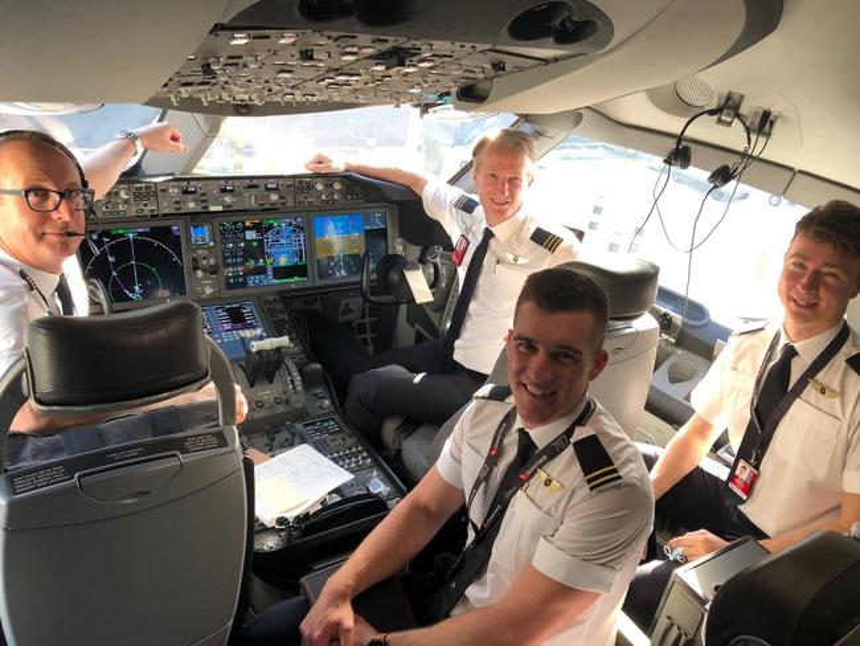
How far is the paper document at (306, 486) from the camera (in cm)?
214.8
